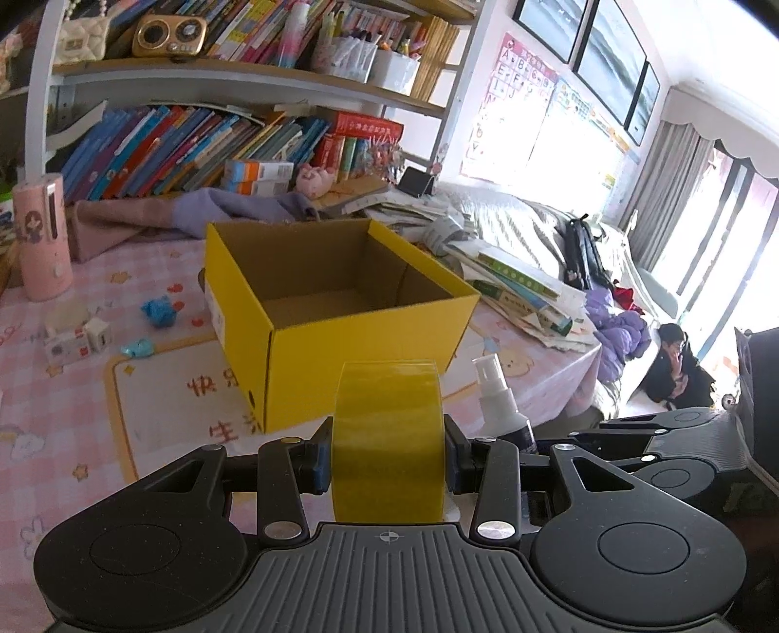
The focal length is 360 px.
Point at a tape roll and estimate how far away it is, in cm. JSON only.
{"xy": [388, 441], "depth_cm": 11.5}
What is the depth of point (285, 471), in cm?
8.0
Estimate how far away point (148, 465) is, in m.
0.239
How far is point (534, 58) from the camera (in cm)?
118.2
